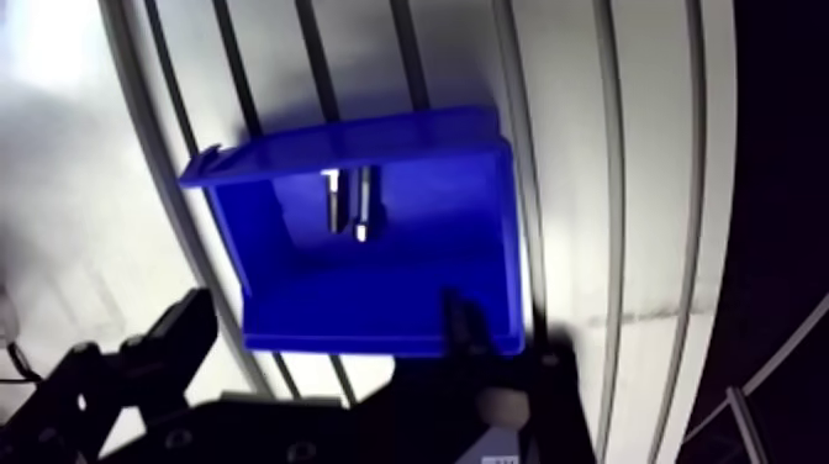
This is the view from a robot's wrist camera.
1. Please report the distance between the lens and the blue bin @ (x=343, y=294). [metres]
I'd say 0.268 m.
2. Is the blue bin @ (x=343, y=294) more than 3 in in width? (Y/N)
Y
